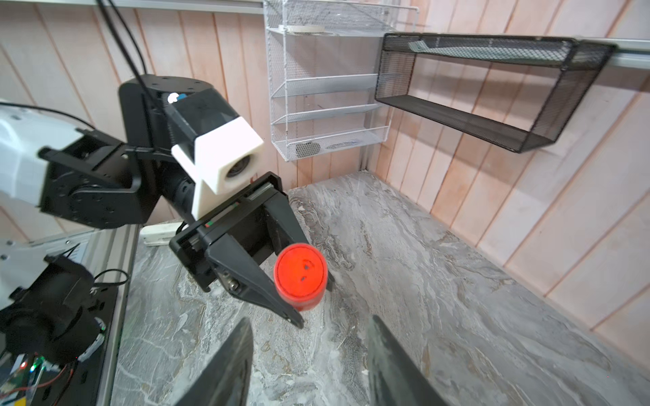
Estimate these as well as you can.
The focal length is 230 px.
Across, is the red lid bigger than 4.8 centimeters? no
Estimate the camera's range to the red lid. 13.8 centimeters
